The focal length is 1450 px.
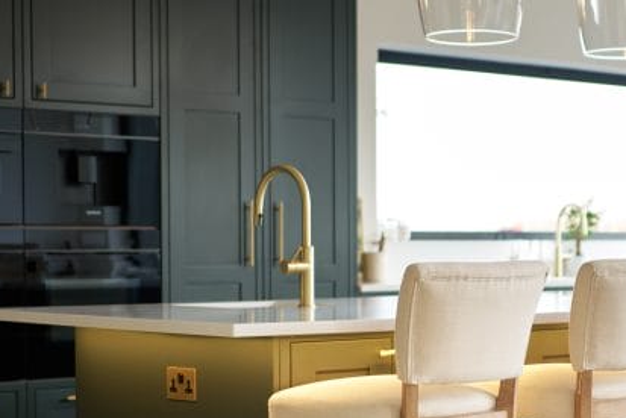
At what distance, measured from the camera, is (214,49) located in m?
6.01

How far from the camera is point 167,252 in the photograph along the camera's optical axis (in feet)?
19.2

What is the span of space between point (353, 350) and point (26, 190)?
2286mm

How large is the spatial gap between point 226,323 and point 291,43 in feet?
10.1

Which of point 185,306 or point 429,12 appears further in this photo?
point 185,306

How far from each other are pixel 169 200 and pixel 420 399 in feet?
9.41

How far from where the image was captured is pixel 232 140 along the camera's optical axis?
6.07m

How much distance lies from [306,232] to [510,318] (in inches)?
34.6

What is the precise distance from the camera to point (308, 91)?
6.28 m

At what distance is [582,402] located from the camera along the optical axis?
11.3 feet

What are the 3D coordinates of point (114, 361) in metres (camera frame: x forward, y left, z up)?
(3.95, 0.53, -0.41)

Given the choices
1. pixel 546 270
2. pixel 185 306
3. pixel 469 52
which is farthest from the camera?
pixel 469 52

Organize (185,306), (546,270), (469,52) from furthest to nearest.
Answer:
(469,52) > (185,306) > (546,270)

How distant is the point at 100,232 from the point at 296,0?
134 cm

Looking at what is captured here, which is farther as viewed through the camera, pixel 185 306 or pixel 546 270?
pixel 185 306

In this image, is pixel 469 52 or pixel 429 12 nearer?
pixel 429 12

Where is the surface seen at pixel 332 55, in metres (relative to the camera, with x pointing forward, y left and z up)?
(6.35, -0.09, 0.66)

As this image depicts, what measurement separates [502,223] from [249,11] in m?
2.37

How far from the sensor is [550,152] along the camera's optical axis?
8.17 m

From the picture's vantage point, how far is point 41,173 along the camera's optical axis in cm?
557

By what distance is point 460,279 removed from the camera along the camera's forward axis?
3106 mm

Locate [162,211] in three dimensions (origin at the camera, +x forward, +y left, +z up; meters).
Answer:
(5.86, 0.59, -0.01)

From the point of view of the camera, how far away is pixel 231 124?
19.9 ft
